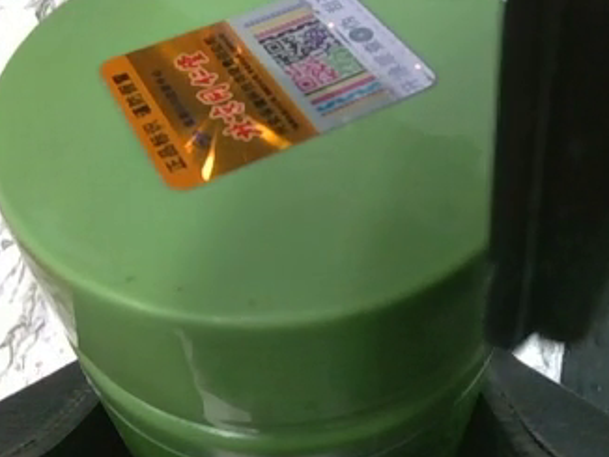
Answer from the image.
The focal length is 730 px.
**Question:** Could you figure out which of the surface at x=191, y=125 and the surface at x=43, y=314 is farther away? Tell me briefly.
**Answer:** The surface at x=43, y=314, it's more distant.

**Question:** What's the distance from my viewpoint to the surface at x=503, y=336? Tell me briefly.
**Answer:** The depth is 6.0 cm.

**Question:** The surface at x=204, y=388 and the surface at x=71, y=401: which of them is farther from the lens? Tell me briefly.
**Answer:** That would be the surface at x=71, y=401.

**Question:** Depth to the surface at x=451, y=319, please. Tell me briefly.
**Answer:** About 5.7 cm from the camera.

